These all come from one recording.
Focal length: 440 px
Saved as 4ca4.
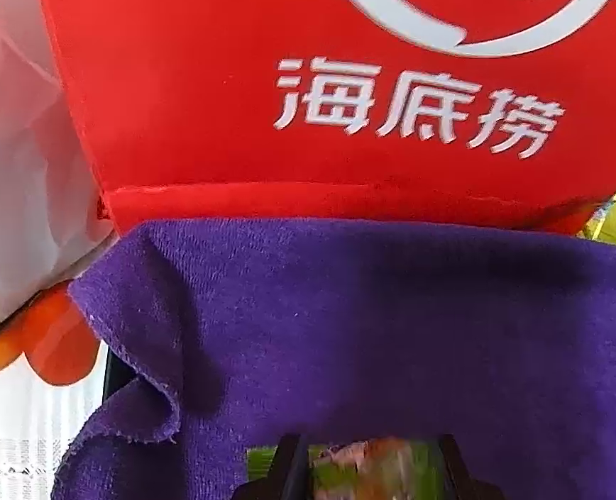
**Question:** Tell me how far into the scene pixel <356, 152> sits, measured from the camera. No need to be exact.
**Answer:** 148 mm

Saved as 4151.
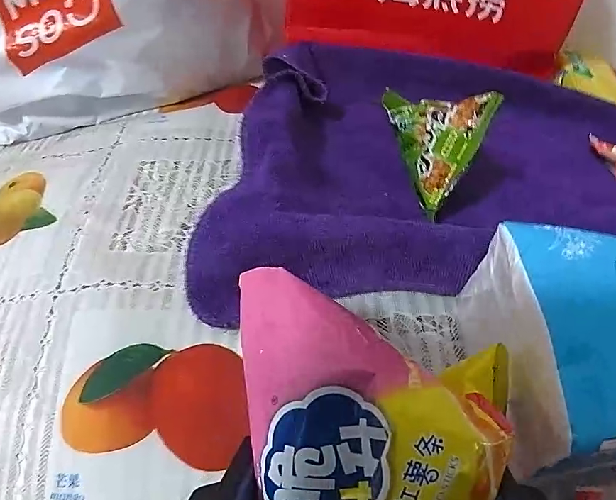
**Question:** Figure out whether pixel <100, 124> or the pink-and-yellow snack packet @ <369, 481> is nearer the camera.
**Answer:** the pink-and-yellow snack packet @ <369, 481>

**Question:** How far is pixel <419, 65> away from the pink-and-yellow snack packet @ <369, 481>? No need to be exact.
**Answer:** 309 mm

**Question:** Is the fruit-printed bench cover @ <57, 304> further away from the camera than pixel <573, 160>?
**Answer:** nope

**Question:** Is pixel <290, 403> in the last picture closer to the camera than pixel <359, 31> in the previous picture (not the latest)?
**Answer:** yep

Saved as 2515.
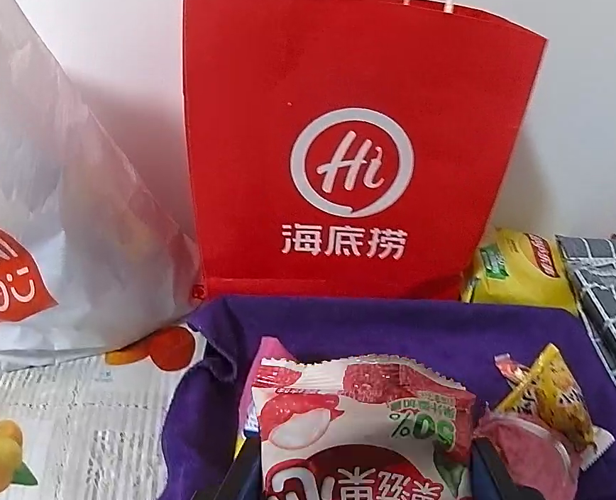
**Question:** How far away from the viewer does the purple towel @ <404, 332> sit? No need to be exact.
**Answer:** 362 mm

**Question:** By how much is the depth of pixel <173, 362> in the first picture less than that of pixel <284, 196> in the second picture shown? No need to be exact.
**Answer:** 34 mm

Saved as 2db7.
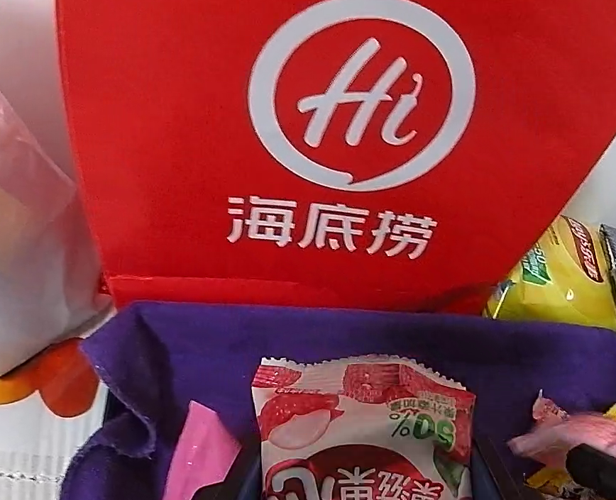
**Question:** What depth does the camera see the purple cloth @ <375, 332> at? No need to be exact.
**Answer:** 236 mm

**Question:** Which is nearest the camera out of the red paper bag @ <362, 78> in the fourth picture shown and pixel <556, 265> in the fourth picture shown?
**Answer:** the red paper bag @ <362, 78> in the fourth picture shown

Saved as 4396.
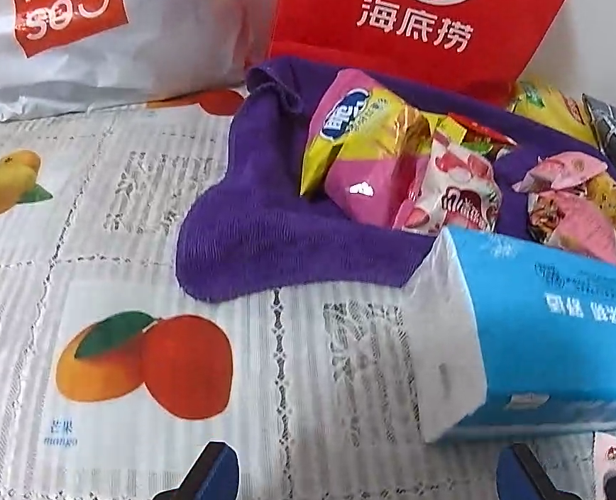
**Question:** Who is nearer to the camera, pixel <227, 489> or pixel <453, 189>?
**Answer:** pixel <227, 489>

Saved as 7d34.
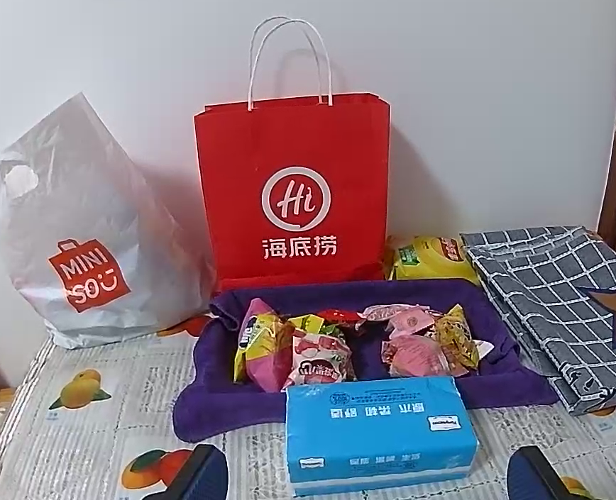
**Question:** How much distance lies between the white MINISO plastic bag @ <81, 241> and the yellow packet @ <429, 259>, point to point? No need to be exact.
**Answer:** 464 mm

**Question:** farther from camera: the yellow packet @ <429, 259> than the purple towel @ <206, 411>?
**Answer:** yep

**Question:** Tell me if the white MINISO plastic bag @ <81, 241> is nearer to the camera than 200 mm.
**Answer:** nope

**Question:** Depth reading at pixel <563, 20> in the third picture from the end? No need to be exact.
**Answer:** 123 mm

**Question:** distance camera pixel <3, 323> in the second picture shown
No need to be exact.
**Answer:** 177 mm

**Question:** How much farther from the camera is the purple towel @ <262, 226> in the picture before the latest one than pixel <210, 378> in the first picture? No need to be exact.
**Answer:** 40 mm

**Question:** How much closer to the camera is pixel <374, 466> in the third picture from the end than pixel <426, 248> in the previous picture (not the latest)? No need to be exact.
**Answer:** 119 mm

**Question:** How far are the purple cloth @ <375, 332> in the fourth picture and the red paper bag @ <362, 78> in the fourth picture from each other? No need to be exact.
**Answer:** 141 mm

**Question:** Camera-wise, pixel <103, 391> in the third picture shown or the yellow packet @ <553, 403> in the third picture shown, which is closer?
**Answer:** the yellow packet @ <553, 403> in the third picture shown

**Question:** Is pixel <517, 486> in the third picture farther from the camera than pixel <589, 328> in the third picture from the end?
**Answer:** nope

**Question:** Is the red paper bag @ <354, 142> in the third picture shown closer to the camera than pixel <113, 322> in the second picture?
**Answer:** nope

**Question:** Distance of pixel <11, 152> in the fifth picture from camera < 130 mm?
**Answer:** nope

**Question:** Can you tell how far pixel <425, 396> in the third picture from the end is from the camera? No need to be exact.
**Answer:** 106 mm

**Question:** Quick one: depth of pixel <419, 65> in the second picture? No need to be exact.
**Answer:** 310 mm

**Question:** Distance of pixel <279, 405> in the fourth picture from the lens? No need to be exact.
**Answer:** 110 mm

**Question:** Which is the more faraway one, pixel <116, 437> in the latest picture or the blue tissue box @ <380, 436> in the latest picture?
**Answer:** pixel <116, 437> in the latest picture

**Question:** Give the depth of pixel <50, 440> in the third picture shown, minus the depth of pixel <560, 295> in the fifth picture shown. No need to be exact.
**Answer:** 103 mm

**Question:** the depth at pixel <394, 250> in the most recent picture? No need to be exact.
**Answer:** 628 mm

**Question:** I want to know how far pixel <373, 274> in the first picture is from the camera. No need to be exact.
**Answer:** 178 mm

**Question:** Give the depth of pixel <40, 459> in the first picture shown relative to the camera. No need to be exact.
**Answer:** 136 mm

